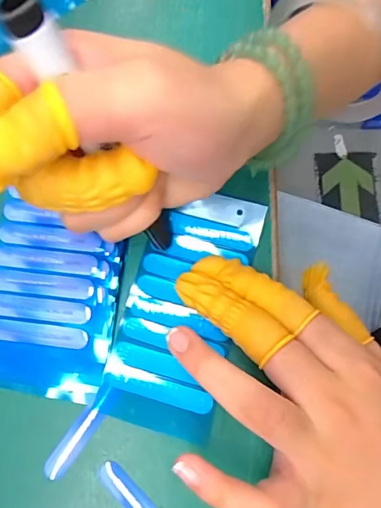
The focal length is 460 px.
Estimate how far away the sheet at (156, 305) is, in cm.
22.8
